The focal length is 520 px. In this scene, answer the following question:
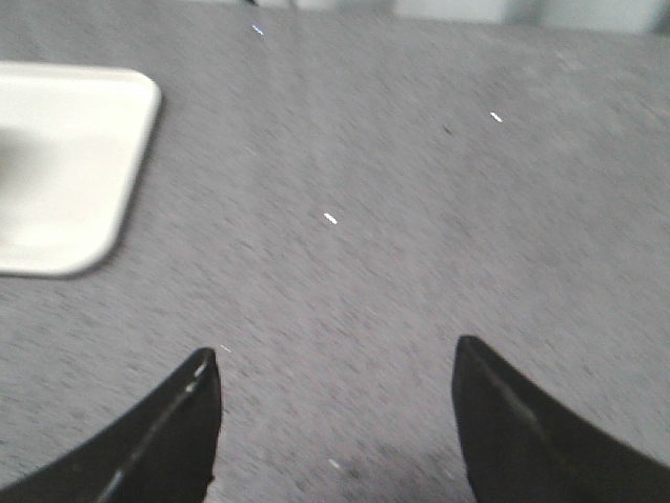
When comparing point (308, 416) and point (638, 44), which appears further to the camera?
point (638, 44)

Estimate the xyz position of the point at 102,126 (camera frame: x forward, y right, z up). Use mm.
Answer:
(448, -201, 108)

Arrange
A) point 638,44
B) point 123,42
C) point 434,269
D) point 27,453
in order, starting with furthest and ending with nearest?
point 638,44 → point 123,42 → point 434,269 → point 27,453

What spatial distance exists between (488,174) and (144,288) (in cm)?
29.2

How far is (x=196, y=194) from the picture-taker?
16.23 inches

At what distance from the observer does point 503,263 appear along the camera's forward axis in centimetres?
38.9

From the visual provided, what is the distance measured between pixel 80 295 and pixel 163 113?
194 mm

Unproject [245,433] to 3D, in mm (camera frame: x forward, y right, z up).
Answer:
(306, -52, -106)

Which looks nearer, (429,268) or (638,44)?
(429,268)

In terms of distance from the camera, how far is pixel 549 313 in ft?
1.200

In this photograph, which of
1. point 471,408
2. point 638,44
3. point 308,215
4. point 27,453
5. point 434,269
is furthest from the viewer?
point 638,44

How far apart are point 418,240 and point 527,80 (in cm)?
25.0

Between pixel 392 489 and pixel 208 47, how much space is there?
44.6cm

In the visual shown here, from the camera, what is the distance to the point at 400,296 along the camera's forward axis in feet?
1.203

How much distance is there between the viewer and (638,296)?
37.9 cm

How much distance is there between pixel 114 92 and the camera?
0.476m

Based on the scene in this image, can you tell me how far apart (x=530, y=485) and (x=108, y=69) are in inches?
20.00

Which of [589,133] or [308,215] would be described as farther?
[589,133]

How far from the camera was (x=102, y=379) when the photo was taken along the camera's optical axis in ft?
1.048

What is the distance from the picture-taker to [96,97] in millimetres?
470

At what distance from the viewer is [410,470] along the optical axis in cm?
29.9

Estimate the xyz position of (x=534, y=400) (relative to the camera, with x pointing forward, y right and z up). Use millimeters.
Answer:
(85, 32, -24)
